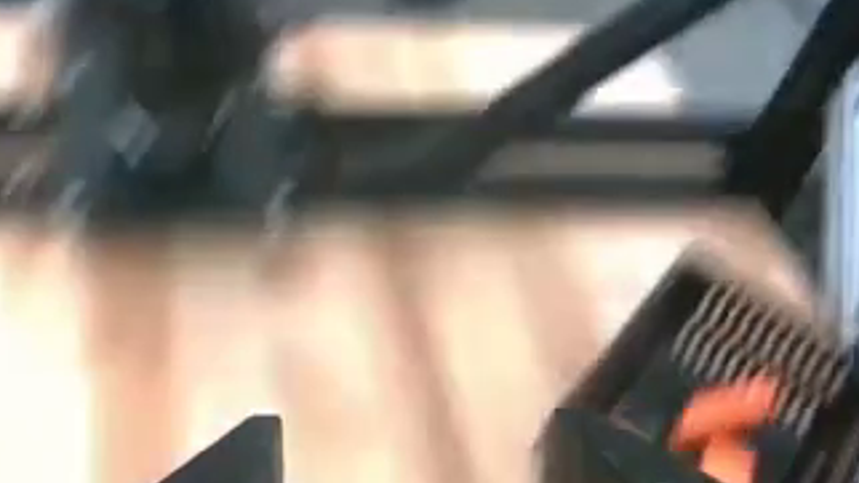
Operator: Do we move right or left to line up with the black basket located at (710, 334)?
Robot: right
Operator: Where along the depth axis is the black basket, counting from the camera?
Robot: 415 mm
